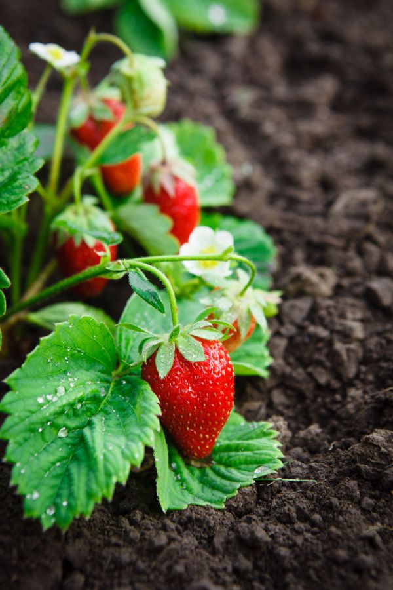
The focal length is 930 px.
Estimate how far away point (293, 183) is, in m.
0.48
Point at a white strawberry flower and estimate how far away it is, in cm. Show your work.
Location: (207, 247)
Edge pixels: (206, 279), (208, 227)
Apparent size = sqrt((208 - 206)^2 + (279 - 227)^2) = 52 px
Actual size: about 1.9 cm
Distance = focal length * actual size / apparent size = 930 * 1.9 / 52 = 34.0 cm
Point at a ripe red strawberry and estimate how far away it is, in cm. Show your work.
Location: (194, 397)
Edge pixels: (192, 457), (197, 338)
Apparent size = sqrt((197 - 192)^2 + (457 - 338)^2) = 119 px
Actual size: about 4.1 cm
Distance = focal length * actual size / apparent size = 930 * 4.1 / 119 = 32.0 cm
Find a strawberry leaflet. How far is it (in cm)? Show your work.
Location: (224, 469)
Edge pixels: (158, 489), (278, 442)
Apparent size = sqrt((278 - 158)^2 + (489 - 442)^2) = 129 px
Actual size: about 4.6 cm
Distance = focal length * actual size / apparent size = 930 * 4.6 / 129 = 33.2 cm
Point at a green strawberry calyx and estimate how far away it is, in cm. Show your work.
Location: (179, 341)
Edge pixels: (130, 365), (231, 326)
Apparent size = sqrt((231 - 130)^2 + (365 - 326)^2) = 108 px
Actual size: about 3.7 cm
Distance = focal length * actual size / apparent size = 930 * 3.7 / 108 = 31.9 cm
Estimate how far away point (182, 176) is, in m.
0.39
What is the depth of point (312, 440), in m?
0.35
